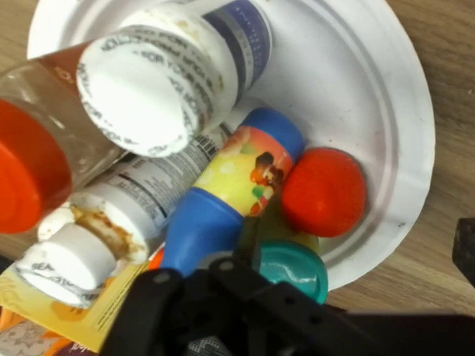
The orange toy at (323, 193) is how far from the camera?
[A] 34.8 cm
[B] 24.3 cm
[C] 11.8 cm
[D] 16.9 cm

[D] 16.9 cm

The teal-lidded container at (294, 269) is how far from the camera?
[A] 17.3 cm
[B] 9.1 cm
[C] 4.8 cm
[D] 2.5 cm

[A] 17.3 cm

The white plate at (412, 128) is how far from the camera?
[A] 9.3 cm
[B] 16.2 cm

[B] 16.2 cm

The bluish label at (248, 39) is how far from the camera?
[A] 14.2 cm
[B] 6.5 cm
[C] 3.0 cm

[A] 14.2 cm

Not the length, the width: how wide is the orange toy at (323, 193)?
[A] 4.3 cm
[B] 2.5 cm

[A] 4.3 cm

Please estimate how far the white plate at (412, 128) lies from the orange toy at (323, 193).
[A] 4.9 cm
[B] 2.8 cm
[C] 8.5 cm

[A] 4.9 cm

